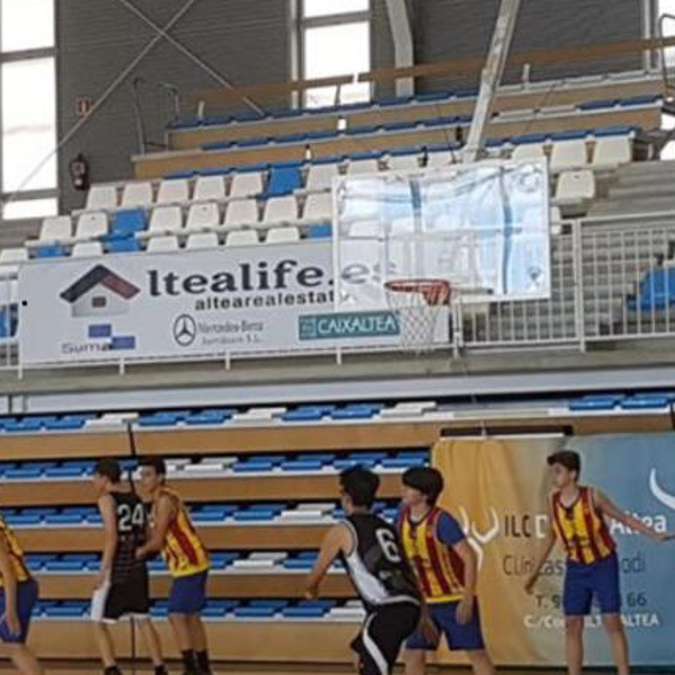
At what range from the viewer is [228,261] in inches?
725

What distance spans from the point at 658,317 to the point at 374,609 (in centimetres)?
754

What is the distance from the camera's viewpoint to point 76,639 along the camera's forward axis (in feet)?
61.3

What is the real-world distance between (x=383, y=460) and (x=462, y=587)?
645cm

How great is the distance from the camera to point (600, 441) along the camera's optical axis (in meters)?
16.4

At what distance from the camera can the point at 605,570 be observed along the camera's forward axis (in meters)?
13.3

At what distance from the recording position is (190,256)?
61.2 feet

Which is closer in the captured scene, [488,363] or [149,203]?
[488,363]

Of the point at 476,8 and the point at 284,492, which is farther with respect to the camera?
the point at 476,8

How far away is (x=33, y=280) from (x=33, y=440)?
1.56 metres

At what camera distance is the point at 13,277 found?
1998cm

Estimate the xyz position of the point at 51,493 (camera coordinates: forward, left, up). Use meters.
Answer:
(19.26, 2.76, -1.50)

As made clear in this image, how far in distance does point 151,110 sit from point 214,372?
8.61 metres

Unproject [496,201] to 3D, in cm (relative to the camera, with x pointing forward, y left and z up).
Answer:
(1683, -134, 114)

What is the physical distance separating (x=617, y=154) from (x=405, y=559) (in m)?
11.9

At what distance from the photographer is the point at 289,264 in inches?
713

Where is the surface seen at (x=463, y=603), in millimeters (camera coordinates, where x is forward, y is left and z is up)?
(11111, -703, -1481)

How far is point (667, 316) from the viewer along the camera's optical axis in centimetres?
1706

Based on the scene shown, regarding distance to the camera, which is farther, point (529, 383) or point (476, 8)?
point (476, 8)

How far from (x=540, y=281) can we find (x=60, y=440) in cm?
535

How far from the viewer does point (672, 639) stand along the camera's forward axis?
15.9 metres
